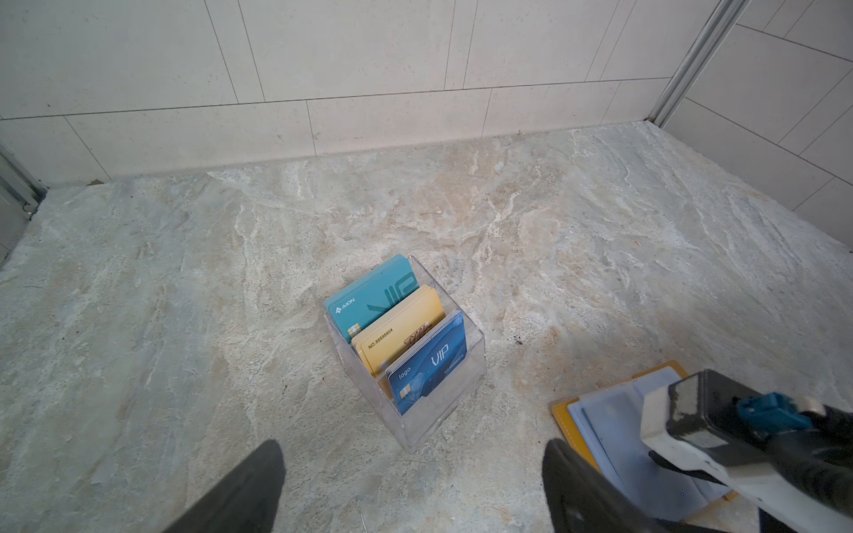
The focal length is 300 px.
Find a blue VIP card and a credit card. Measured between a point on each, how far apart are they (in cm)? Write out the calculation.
Blue VIP card: at (371, 295), depth ≈ 26.4 cm
Credit card: at (401, 326), depth ≈ 25.9 cm
Gap in the image plane ≈ 3.7 cm
Depth gap = 26.4 − 25.9 = 0.5 cm
Straight-line distance = √(gap in the image plane² + depth gap²) = √(3.7² + 0.5²) = 3.7 cm
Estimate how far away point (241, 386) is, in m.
0.275
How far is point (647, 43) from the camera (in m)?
0.590
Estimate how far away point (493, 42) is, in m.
0.501
